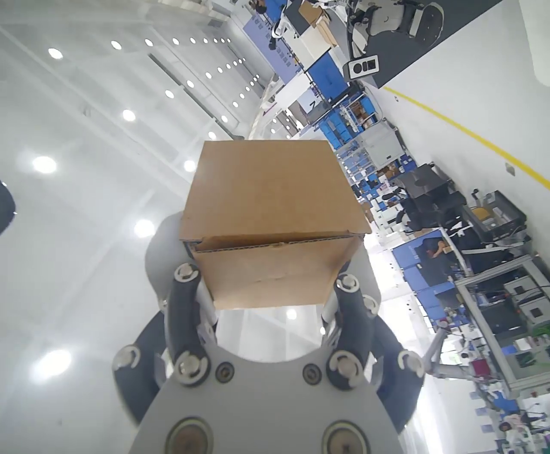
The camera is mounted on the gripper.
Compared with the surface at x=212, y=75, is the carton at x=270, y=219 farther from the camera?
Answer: No.
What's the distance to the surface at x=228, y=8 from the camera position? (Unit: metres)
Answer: Close to 6.798 m.
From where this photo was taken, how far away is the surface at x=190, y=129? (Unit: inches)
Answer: 248.6 in.
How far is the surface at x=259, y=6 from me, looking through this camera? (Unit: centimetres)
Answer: Looks like 428.8 cm.
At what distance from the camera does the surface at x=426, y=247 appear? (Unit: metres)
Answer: About 3.124 m from the camera.
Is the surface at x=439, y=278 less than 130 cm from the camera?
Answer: No.
